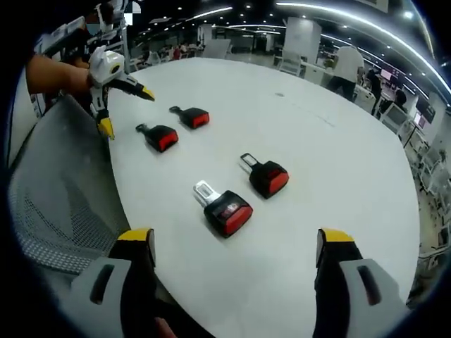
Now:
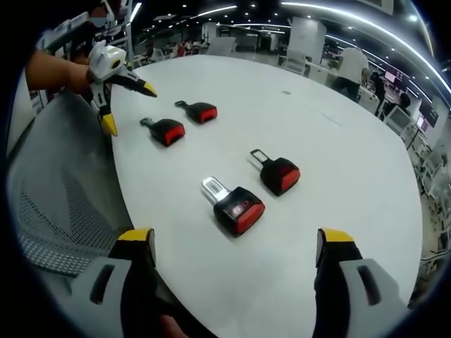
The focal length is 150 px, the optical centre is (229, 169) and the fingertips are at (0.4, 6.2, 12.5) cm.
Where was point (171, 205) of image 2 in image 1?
[166, 209]
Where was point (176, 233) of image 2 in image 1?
[171, 235]
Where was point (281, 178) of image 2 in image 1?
[269, 181]
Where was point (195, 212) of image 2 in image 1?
[188, 214]
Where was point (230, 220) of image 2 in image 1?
[219, 223]
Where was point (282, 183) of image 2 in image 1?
[270, 186]
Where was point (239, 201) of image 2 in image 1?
[227, 204]
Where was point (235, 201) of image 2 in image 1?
[223, 204]
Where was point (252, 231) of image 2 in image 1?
[241, 232]
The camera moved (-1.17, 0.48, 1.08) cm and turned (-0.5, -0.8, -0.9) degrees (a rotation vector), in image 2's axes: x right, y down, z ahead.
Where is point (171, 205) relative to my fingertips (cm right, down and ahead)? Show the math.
Same point in image 1: (166, 209)
Lens distortion: small
With the camera's turn undone = (166, 209) rotated by (0.5, 0.8, 0.9) degrees = (168, 206)
Parallax in x = 168 - 171 = -3 px, too small to triangulate
Depth by eye ≈ 19.8 cm
Right of the camera ≈ -8.3 cm
Down from the camera ≈ 5.3 cm
Offset = (right, down, depth) - fingertips = (-8.3, 5.3, 19.8) - (0.4, 6.2, 12.5) = (-8.7, -0.9, 7.3) cm
Between the fingers? no
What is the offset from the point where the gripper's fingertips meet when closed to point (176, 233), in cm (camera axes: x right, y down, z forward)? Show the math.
Same point in image 1: (171, 235)
Lens distortion: too large to triangulate
Depth by eye ≈ 17.1 cm
Right of the camera ≈ -6.8 cm
Down from the camera ≈ 8.3 cm
Offset = (right, down, depth) - fingertips = (-6.8, 8.3, 17.1) - (0.4, 6.2, 12.5) = (-7.2, 2.1, 4.6) cm
Between the fingers? no
